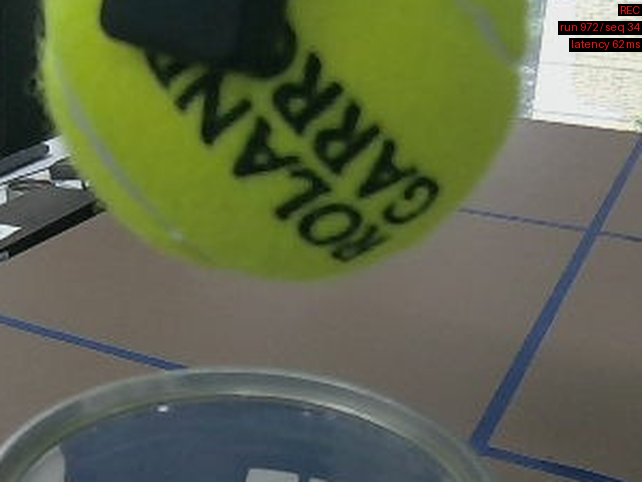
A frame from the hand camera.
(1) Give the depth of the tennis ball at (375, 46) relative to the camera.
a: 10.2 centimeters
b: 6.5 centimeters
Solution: a
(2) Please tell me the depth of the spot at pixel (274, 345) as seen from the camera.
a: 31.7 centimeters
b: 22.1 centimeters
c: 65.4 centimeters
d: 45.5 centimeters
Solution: c
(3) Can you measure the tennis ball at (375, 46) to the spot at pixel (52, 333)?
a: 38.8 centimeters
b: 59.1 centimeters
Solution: b
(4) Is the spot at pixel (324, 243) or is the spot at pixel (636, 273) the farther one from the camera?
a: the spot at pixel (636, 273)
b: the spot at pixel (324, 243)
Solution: a
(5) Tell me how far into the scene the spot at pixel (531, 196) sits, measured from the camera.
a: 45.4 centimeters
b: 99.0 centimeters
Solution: b
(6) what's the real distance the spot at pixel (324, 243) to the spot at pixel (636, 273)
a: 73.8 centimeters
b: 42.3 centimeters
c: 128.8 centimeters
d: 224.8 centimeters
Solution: a
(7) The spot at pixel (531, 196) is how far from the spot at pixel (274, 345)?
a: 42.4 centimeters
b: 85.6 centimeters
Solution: a
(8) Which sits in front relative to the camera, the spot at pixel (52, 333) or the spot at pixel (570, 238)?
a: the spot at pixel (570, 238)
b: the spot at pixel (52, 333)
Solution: b
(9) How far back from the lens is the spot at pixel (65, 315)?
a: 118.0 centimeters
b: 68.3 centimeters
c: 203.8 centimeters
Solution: b
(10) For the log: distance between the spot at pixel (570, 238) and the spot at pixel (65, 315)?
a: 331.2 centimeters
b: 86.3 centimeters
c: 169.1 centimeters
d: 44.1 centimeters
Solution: d
